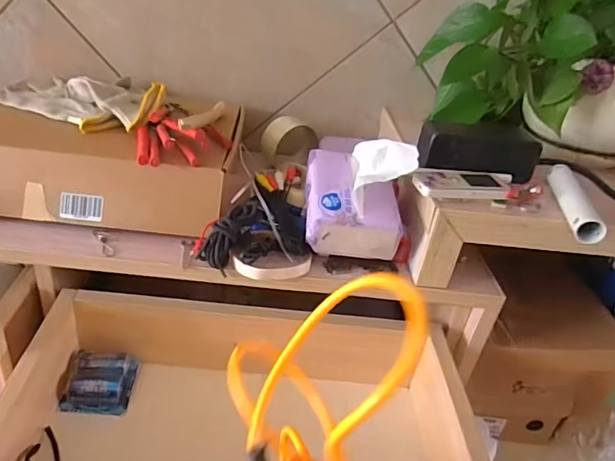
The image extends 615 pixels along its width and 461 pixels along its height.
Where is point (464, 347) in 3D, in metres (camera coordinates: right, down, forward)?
(0.194, 0.146, 0.635)

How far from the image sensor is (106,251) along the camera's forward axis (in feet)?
1.82

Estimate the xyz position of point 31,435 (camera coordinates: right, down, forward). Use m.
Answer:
(-0.293, 0.218, 0.503)

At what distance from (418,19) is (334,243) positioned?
0.41m

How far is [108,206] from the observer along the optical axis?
572mm

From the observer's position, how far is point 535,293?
2.661 ft

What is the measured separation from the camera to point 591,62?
2.010ft

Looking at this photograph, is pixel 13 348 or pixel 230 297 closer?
pixel 13 348

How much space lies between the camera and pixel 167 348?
0.66m

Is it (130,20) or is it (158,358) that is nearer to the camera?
(158,358)

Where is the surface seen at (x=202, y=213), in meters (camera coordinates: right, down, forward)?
(-0.126, -0.020, 0.583)

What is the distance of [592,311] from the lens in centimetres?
74.4

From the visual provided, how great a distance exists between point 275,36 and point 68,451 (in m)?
0.64

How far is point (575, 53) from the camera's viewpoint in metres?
0.52

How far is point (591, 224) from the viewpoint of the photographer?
0.50 m

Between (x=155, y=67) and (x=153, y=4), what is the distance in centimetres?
9.5

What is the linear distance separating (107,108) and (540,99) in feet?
1.76

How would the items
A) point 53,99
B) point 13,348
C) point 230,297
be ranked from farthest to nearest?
point 230,297, point 53,99, point 13,348

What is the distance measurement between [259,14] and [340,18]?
12.4cm

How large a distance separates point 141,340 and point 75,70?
17.46 inches

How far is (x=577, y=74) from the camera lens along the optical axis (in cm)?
59.6

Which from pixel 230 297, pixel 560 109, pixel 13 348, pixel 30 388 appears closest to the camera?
pixel 30 388

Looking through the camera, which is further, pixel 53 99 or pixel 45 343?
pixel 53 99
